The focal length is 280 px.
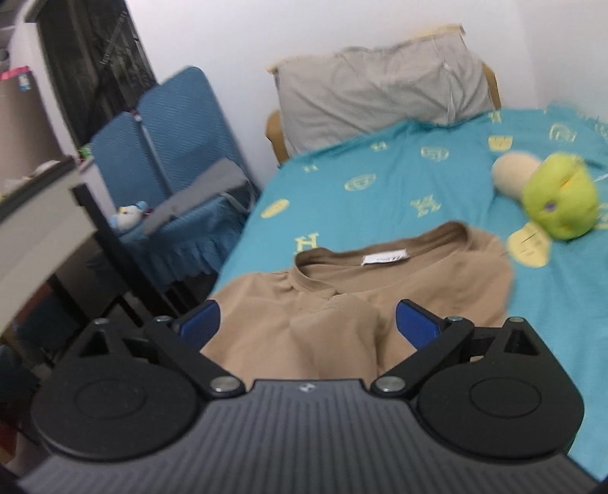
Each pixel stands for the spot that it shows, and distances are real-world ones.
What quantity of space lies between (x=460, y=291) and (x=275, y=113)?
91.6 cm

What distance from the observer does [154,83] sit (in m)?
1.02

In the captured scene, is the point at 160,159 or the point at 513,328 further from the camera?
the point at 160,159

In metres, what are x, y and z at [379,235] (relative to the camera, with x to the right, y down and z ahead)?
(0.101, -0.001, 0.400)

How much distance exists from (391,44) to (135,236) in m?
1.17

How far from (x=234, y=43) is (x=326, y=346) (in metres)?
1.11

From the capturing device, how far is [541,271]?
0.753 feet

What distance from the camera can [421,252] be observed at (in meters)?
0.32

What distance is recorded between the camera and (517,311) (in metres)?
0.21

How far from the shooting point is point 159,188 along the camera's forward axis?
46.90 inches

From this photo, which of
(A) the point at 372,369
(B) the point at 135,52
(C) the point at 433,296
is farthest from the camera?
(B) the point at 135,52

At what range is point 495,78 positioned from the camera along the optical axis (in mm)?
701

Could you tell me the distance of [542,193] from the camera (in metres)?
0.26

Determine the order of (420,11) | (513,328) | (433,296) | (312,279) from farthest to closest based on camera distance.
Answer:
(420,11)
(312,279)
(433,296)
(513,328)

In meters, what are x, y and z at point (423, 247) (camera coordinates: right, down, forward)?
(0.136, 0.013, 0.318)

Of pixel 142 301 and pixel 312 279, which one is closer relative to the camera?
pixel 312 279

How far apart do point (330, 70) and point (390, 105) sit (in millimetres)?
211

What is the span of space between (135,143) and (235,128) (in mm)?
517

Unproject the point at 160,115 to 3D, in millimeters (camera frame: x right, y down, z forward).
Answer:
(-643, -525, 1026)

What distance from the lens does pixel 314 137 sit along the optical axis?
0.81m

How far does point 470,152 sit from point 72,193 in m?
0.91

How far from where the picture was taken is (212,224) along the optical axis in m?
0.83

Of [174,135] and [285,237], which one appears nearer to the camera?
[285,237]
